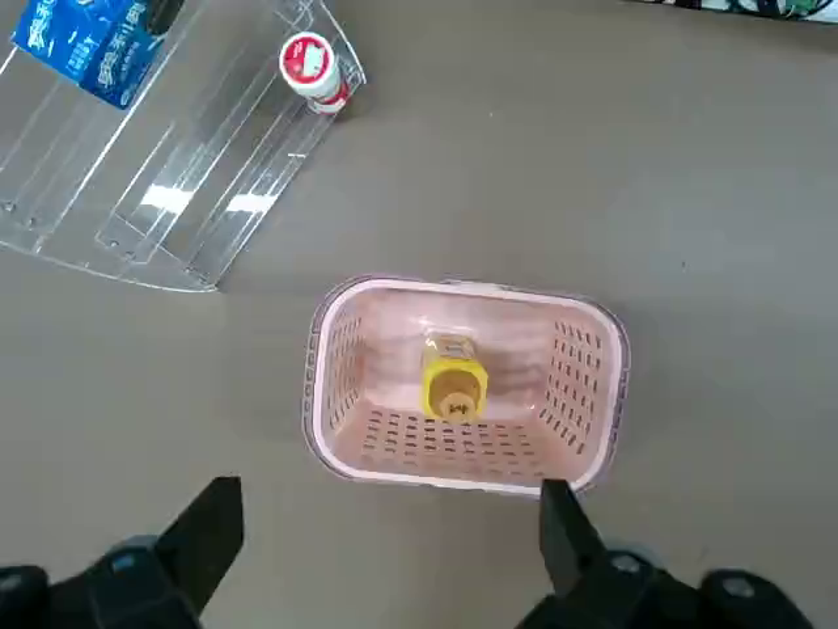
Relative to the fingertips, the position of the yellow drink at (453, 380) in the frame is higher.
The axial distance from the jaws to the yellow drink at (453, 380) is 11.7in.
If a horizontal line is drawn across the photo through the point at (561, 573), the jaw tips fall above it.
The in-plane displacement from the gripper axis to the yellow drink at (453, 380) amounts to 1.3in right and 1.6in down.
